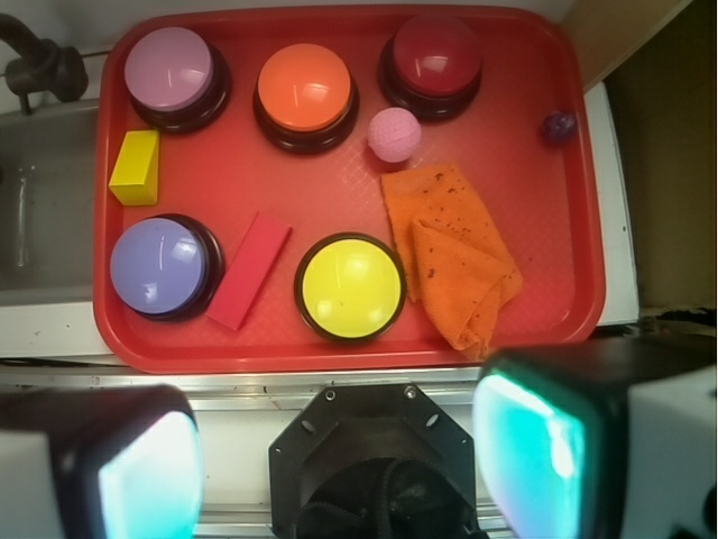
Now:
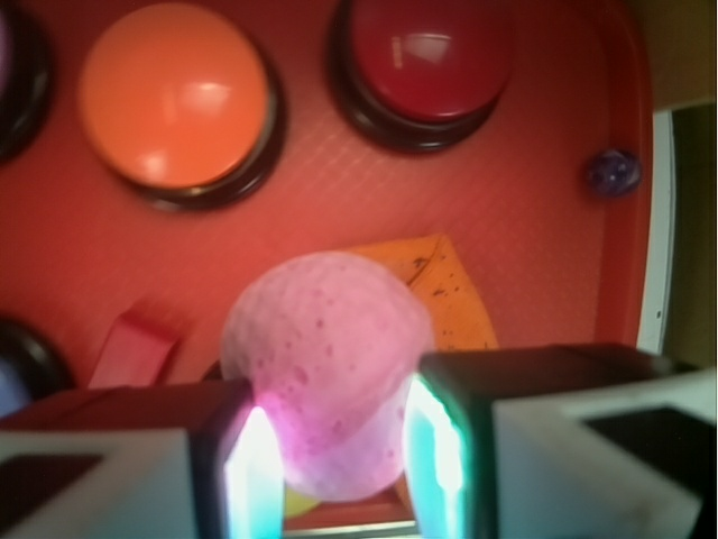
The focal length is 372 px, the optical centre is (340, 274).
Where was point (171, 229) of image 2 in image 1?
[291, 166]
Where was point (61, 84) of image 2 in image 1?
[233, 91]
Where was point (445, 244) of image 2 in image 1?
[454, 167]
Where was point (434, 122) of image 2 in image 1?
[439, 96]
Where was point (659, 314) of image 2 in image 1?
[624, 229]
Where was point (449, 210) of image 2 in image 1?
[455, 154]
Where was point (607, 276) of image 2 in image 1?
[572, 195]
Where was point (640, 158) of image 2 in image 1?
[576, 113]
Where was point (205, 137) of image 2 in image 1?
[319, 104]
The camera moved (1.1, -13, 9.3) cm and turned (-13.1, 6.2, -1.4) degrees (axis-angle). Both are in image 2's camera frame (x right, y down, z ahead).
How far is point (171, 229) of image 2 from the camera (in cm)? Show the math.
In image 1: (291, 166)
Lens distortion: small
Without the rotation = (291, 166) rotated by (13.1, -6.2, 1.4) degrees = (246, 60)
Disparity in y = 60 - 229 = -169 px
Pixels from centre = 60 - 274 = -214 px
Depth = (focal length * move down - pixels from centre * move ahead) / disparity = (372 * (-13) - (-214) * 9.3) / (-169) = (-4836 - (-1990.2)) / (-169) = -2845.8 / (-169) = 16.8 cm
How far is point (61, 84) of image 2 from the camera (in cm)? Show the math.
In image 1: (233, 91)
Lens distortion: too large to triangulate
Depth by eye ≈ 15.2 cm
